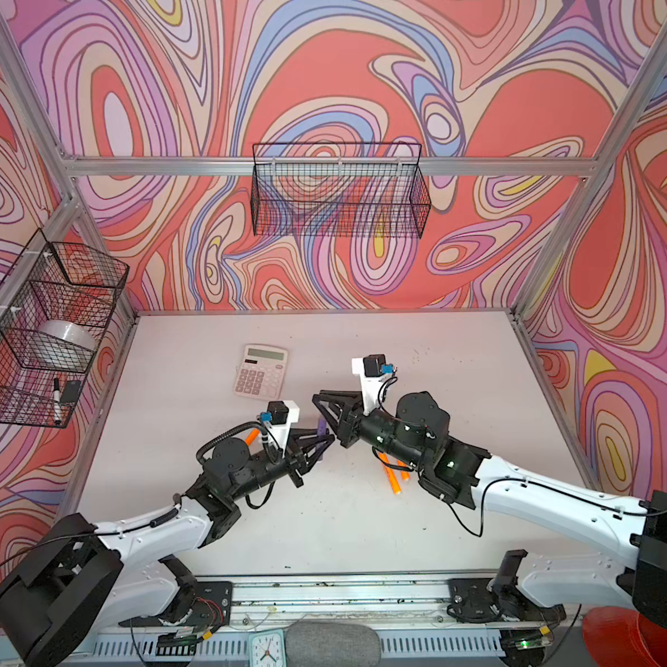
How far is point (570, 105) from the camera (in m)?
0.858
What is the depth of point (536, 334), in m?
1.222
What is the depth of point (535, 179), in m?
0.992
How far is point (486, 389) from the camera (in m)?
1.072
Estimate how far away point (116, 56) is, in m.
0.781
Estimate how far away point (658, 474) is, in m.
0.775
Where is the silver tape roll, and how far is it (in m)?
(76, 335), 0.746 m
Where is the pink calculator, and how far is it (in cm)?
(259, 374), 106.3 cm
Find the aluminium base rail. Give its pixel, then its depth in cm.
(398, 601), 76.0 cm
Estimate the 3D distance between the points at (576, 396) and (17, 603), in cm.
115.7
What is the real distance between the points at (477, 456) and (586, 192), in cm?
79.1
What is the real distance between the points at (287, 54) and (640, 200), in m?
0.771
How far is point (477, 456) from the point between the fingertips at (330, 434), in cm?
26.3
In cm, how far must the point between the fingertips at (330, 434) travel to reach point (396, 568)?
30.6
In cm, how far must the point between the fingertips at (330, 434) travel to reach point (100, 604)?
42.4
